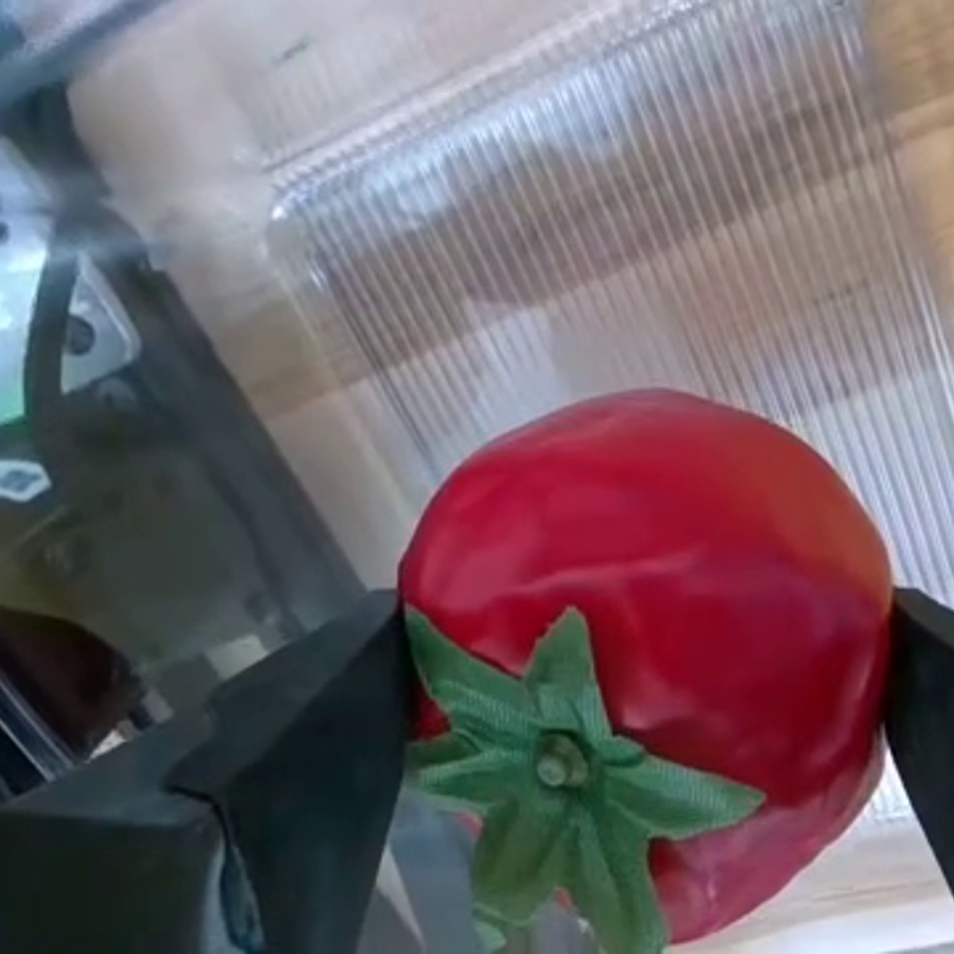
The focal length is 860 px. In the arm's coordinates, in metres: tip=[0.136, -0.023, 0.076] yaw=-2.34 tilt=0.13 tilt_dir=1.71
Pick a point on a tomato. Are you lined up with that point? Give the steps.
Tomato: pixel (647, 552)
Where the gripper would land: (644, 636)
Offset right in the picture ≈ 0.000 m
Offset up in the picture ≈ 0.022 m
Picture right, in the arm's axes = (cos(yaw), sin(yaw)) = (cos(-2.34), sin(-2.34)) = (-0.696, -0.718)
Picture up, in the arm's axes = (-sin(yaw), cos(yaw)) = (0.718, -0.696)
Move = offset right × picture right + offset up × picture up = 0.000 × (-0.696, -0.718) + 0.022 × (0.718, -0.696) = (0.016, -0.015) m
Goal = tip + move = (0.136, -0.023) + (0.016, -0.015) = (0.152, -0.038) m
Distance to move = √(0.016² + (-0.015)²) = 0.022 m
Lined up (within 0.02 m)? 0.022 ≥ 0.02, so no
